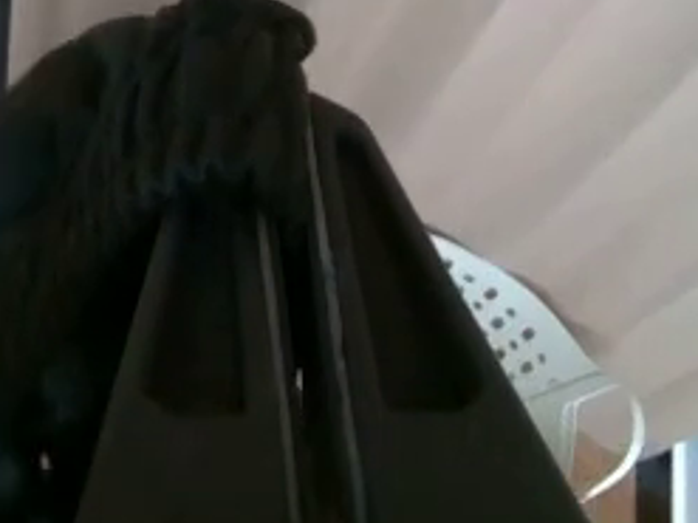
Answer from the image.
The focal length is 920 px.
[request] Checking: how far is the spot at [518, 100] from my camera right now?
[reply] Depth: 96.3 centimeters.
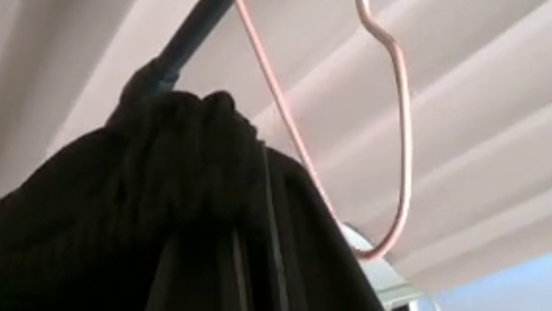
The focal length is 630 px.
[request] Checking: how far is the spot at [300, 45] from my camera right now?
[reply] Depth: 76.0 centimeters.
